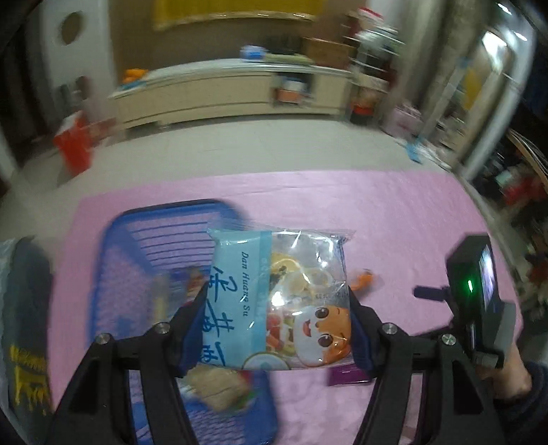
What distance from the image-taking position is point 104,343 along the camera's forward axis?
0.173 ft

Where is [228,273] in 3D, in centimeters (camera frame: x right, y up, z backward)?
(-2.2, -2.4, -9.9)

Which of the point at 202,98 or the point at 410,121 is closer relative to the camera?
the point at 202,98

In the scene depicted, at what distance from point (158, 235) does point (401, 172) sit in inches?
23.06

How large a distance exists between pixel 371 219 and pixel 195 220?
331 millimetres

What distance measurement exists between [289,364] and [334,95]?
5.640ft

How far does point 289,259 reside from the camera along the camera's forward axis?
0.336ft

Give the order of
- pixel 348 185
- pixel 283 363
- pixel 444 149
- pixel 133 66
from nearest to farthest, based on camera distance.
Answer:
pixel 283 363 < pixel 348 185 < pixel 133 66 < pixel 444 149

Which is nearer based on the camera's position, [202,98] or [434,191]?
[434,191]

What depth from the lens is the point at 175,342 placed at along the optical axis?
2.51 inches

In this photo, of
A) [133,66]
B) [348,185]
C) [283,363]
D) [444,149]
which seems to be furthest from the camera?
[444,149]

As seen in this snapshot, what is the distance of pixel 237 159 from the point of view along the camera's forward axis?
1.157 m

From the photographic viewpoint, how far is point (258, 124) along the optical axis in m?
1.390

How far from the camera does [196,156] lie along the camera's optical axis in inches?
45.45

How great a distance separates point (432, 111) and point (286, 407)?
209.4 centimetres

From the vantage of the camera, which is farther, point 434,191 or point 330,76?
point 330,76

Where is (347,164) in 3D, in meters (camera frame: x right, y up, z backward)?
(0.443, 0.354, -1.229)

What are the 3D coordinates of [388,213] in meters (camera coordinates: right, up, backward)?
(0.247, 0.021, -0.423)

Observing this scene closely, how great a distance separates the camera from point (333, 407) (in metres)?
0.207

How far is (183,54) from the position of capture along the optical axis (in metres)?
1.166

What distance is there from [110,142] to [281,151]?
51.83 inches

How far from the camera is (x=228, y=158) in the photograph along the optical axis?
3.789 feet

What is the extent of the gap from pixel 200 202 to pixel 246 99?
53.18 inches
